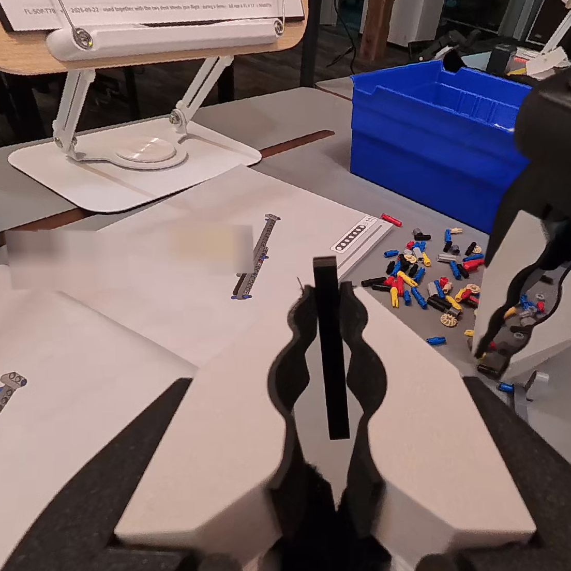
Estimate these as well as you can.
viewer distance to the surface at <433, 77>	59.5 cm
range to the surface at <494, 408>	8.0 cm
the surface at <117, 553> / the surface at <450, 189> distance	45.5 cm
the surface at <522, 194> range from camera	23.3 cm
